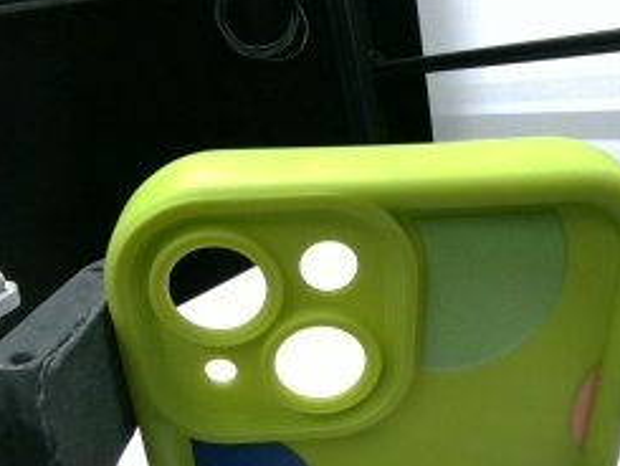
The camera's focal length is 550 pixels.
Q1. Does pixel (590,259) appear closer to the camera than pixel (380,39) in this picture? Return JSON.
A1. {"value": true}

Q2. Does pixel (436,138) appear closer to the camera than pixel (241,452) in this picture? Return JSON.
A2. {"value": false}

Q3. Does pixel (461,105) appear closer to the camera than pixel (487,444) in this picture? Return JSON.
A3. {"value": false}

Q4. From the camera, how far is pixel (229,26), in cm? Round it. Return JSON.
A4. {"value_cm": 148}

Q5. Using depth, how far is pixel (590,259) from pixel (487,444), in cm? Round it. Return JSON.
A5. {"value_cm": 3}

Q6. how far is it pixel (241,452) to pixel (380,39)
[cm] Round it. Return JSON.
A6. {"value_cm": 159}

Q7. What is the distance between pixel (229,26) and pixel (436,138), measured point to point, in cm? Round it. Return JSON.
A7. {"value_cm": 77}

